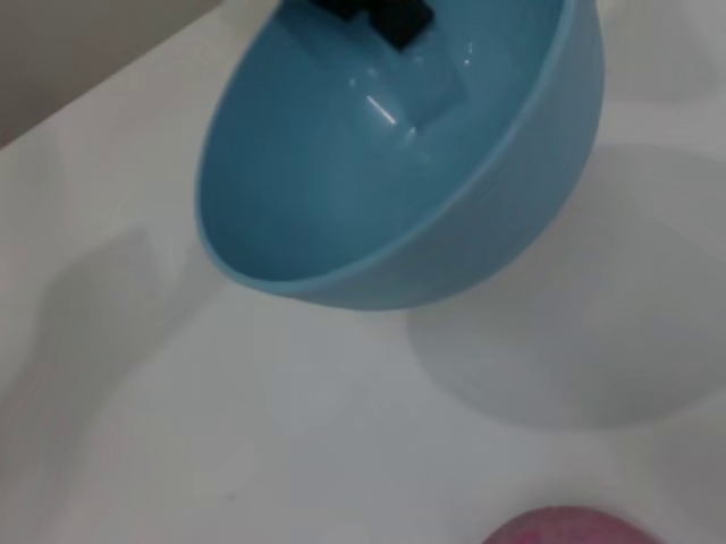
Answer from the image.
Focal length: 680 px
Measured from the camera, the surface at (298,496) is 28 centimetres away.
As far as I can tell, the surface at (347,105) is 27 centimetres from the camera.
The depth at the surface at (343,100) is 27 centimetres.
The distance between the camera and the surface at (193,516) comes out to 29 centimetres.
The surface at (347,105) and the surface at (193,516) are 18 centimetres apart.
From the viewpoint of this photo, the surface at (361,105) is 27 centimetres away.
